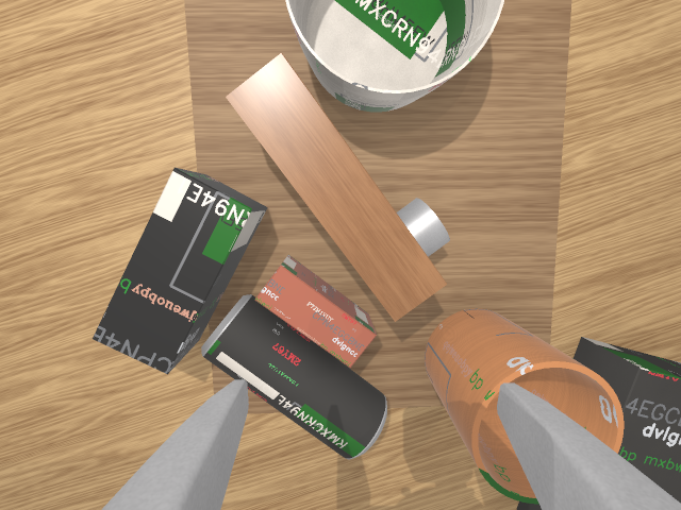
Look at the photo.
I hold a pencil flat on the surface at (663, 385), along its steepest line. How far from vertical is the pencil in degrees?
90
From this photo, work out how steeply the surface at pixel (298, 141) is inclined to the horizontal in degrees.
0
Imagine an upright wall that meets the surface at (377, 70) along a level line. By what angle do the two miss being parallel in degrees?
90
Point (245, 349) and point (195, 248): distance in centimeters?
7.2
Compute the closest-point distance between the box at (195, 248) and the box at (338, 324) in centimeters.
2.6
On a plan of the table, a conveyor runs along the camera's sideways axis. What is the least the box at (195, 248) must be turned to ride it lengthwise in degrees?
61
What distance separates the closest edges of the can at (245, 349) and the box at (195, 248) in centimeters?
0.8
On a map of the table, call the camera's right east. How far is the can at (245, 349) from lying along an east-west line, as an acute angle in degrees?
39
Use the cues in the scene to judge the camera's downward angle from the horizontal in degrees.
82
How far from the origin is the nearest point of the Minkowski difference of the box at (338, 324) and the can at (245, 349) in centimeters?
0.7
